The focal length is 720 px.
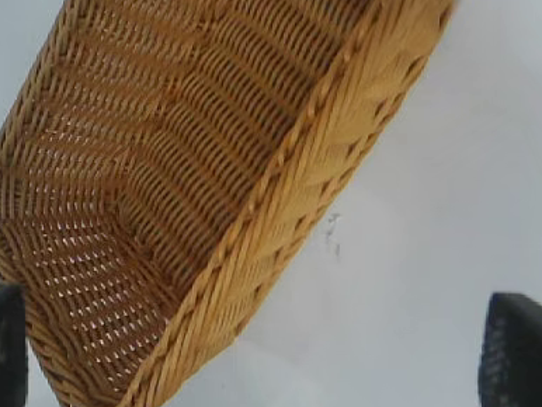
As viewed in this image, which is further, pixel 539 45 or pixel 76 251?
pixel 76 251

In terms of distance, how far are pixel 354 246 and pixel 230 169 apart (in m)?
0.091

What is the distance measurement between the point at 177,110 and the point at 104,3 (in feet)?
0.261

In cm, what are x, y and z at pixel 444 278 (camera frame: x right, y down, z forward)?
(7.8, 3.3, 32.9)

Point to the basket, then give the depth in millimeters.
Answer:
(336, 96), 268 millimeters

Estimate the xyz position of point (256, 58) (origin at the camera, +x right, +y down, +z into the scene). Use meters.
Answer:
(-0.008, -0.082, 0.401)

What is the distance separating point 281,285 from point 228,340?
40mm

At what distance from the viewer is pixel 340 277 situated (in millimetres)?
365

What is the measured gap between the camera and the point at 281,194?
282 millimetres

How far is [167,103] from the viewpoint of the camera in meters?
0.444

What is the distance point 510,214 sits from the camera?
31.2 centimetres

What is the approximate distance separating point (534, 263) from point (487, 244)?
0.021 meters

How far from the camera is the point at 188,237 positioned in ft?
1.406

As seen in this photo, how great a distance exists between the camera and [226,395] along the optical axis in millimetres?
410

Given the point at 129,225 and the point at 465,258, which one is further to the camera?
the point at 129,225

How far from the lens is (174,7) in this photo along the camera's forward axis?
1.359ft

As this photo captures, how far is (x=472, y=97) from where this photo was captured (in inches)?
12.74
